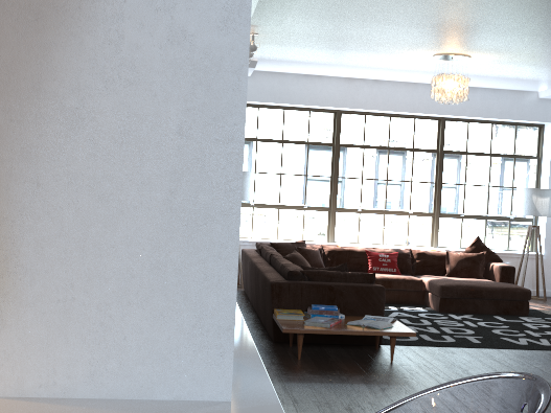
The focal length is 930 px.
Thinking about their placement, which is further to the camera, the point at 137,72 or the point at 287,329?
the point at 287,329

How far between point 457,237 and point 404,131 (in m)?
1.78

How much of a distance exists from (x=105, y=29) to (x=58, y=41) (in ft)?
0.37

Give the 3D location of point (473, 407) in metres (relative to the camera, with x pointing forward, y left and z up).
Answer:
(2.15, -0.47, -0.47)

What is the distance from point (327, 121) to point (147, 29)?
11296 millimetres

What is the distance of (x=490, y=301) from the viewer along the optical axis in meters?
11.0

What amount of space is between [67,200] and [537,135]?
12.4m

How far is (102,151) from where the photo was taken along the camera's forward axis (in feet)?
7.46

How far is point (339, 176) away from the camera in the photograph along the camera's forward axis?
44.3ft

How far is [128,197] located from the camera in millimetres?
2281

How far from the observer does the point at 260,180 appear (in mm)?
13391

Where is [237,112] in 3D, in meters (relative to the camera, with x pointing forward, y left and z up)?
(2.30, 0.09, 0.23)

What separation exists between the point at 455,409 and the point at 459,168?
11767mm

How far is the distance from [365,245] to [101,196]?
442 inches

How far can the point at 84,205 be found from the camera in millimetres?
2272

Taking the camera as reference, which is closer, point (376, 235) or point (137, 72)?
point (137, 72)

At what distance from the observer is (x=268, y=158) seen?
1339cm

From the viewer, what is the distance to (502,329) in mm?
9765

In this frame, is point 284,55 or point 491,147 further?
point 491,147

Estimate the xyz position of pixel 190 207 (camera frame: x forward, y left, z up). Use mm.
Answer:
(2298, 207, -3)

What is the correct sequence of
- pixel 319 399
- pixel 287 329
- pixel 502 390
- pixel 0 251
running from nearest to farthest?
pixel 502 390 < pixel 0 251 < pixel 319 399 < pixel 287 329

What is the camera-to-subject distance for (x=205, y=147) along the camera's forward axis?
90.4 inches

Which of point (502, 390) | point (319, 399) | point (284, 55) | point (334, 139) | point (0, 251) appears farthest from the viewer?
point (334, 139)
